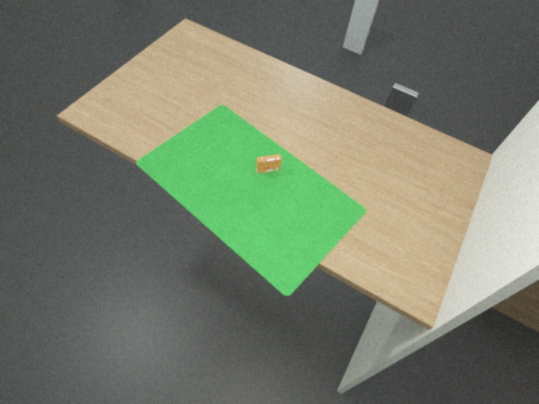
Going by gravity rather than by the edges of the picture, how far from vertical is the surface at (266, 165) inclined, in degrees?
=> Around 1 degree.
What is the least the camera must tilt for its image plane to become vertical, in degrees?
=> Around 57 degrees.
